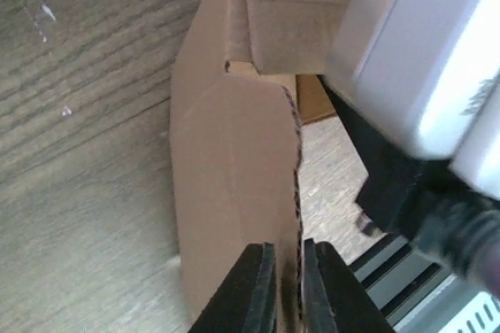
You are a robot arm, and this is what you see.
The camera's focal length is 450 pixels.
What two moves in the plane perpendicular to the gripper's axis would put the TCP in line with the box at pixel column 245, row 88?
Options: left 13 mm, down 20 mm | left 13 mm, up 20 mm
left 13 mm, up 20 mm

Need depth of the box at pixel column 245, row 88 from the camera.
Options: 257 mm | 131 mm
131 mm

